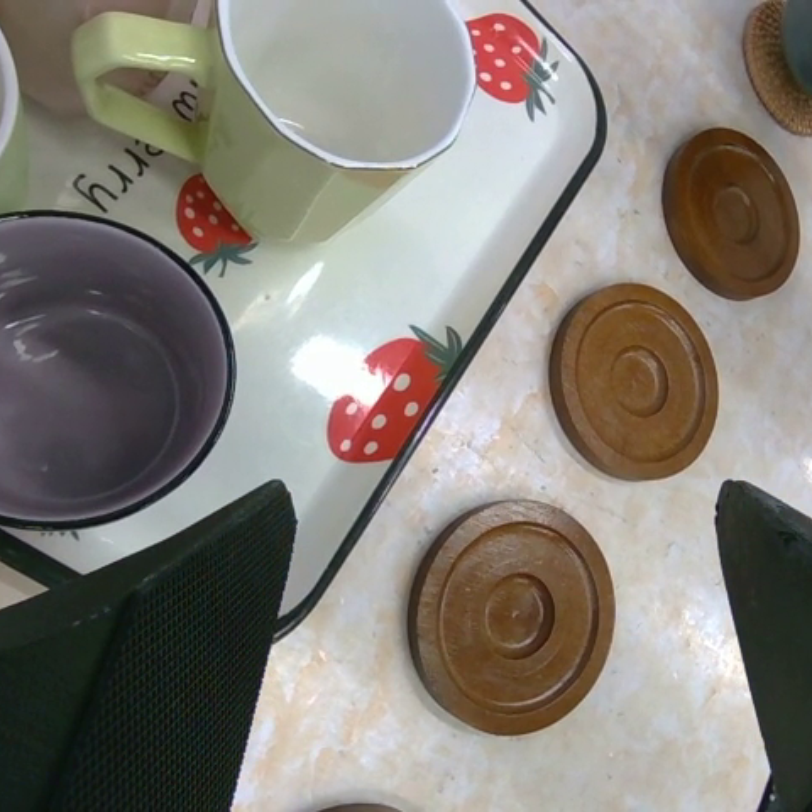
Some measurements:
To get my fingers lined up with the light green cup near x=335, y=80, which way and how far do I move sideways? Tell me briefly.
Maybe 2.6in to the left.
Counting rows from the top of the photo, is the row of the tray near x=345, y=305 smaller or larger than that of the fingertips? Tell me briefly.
The row number is smaller for the tray near x=345, y=305.
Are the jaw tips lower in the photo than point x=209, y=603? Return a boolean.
False.
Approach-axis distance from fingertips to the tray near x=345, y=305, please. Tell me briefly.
6.6in ahead.
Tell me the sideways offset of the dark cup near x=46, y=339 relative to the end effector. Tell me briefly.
My estimate is 6.6in to the left.
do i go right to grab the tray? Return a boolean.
False
